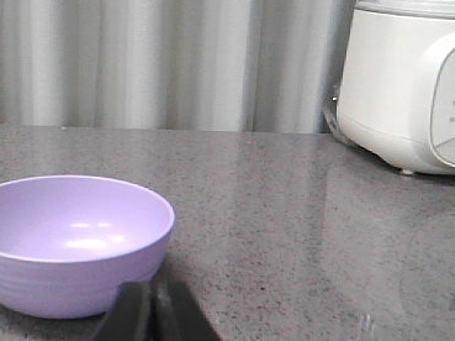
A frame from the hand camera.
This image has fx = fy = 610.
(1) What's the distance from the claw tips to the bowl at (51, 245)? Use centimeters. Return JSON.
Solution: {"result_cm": 31.1}
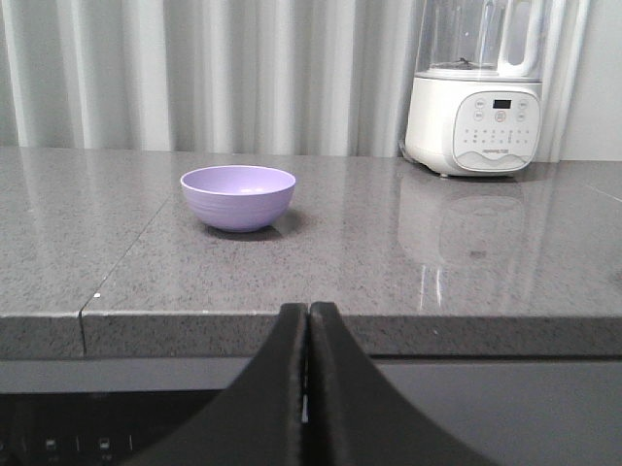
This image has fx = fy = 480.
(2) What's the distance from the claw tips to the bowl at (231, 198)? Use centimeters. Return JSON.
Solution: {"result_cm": 40.0}
